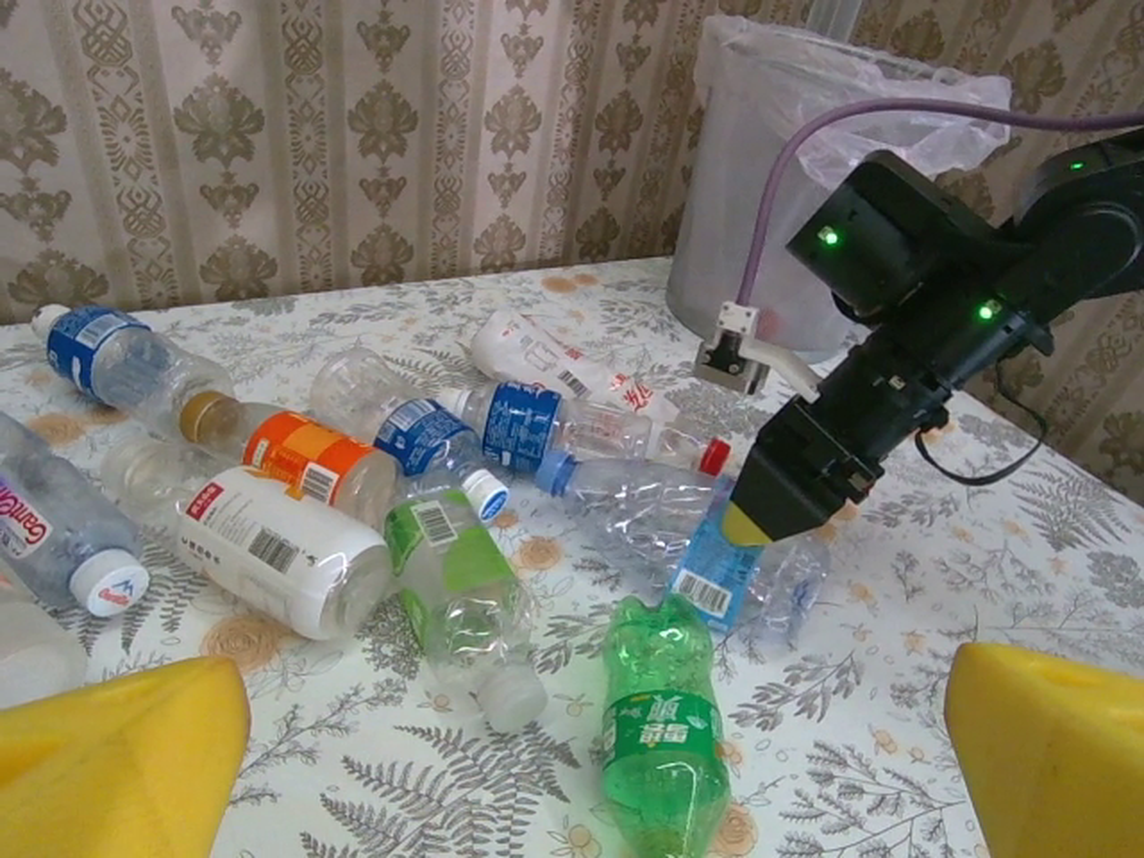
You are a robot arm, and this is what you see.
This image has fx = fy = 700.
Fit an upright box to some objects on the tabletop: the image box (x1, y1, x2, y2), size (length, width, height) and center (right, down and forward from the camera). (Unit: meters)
clear bottle white label: [177, 467, 384, 636]; [0.099, 0.052, 0.068]; [-0.166, 0.078, 0.388] m
white plastic bottle: [384, 475, 547, 733]; [0.147, 0.055, 0.059]; [-0.063, 0.103, 0.392] m

